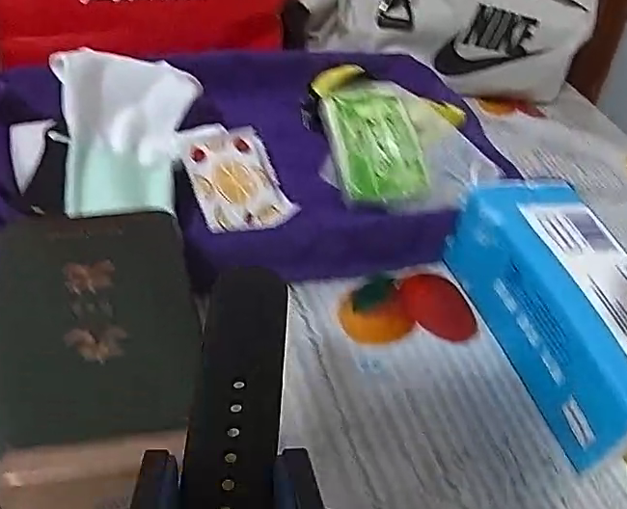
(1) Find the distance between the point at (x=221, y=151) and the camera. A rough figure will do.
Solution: Somewhere near 13 inches.
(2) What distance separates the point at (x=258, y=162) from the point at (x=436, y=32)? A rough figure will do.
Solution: Estimated: 10 inches.
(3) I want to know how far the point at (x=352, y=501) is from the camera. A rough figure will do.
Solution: Depth: 9 inches.
